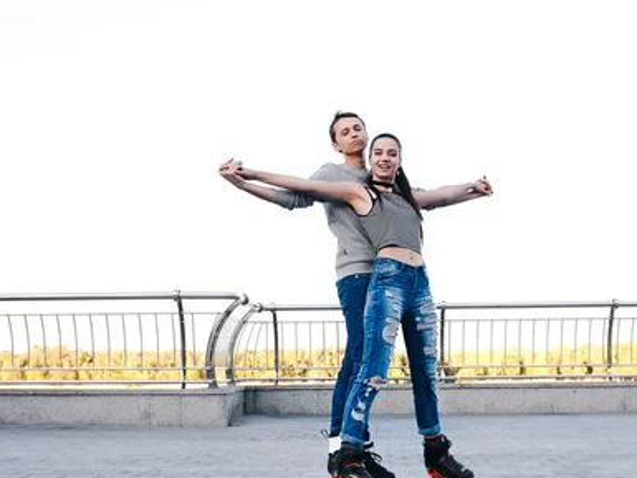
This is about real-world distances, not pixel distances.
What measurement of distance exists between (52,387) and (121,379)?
2.58 feet

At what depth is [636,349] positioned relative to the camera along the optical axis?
33.8 ft

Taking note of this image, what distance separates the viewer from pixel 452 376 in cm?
1018

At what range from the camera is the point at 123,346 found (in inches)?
364

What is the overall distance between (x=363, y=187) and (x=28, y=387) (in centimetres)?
618

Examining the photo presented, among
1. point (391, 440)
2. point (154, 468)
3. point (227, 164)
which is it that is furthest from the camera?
point (391, 440)

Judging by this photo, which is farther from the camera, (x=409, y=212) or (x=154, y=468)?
(x=154, y=468)

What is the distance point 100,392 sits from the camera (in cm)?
890

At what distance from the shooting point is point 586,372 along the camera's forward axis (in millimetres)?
10343

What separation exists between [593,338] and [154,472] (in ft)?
22.3

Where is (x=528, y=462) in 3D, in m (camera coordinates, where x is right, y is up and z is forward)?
(1.49, -1.58, 5.73)

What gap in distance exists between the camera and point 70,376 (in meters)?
9.21

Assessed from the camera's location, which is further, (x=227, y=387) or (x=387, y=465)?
(x=227, y=387)

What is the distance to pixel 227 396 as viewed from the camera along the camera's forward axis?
886 centimetres

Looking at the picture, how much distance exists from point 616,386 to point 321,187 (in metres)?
7.30

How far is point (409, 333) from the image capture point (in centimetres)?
449

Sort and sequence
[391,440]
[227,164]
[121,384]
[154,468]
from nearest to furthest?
[227,164] < [154,468] < [391,440] < [121,384]

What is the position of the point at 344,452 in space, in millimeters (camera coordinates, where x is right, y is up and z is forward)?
(134, -1076, 4087)

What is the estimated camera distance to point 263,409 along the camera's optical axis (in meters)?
10.2

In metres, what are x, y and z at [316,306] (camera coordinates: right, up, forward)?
(-0.02, -0.87, 10.41)

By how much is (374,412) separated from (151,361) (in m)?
2.84

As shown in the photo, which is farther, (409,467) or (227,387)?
(227,387)

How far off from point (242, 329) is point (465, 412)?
2.96 meters
